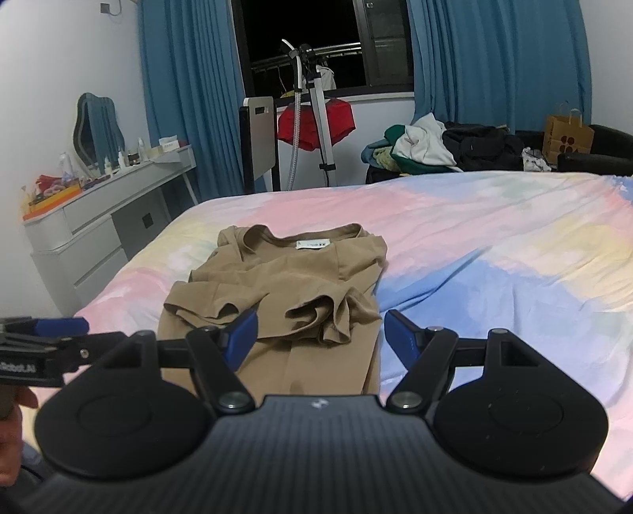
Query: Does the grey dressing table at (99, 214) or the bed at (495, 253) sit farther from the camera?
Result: grey dressing table
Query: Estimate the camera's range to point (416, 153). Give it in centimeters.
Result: 117.6
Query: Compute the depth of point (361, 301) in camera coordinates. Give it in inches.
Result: 10.5
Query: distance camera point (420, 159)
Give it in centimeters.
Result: 116.4
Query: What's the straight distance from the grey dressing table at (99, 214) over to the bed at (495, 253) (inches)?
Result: 55.5
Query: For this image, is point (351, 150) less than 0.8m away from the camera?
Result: no
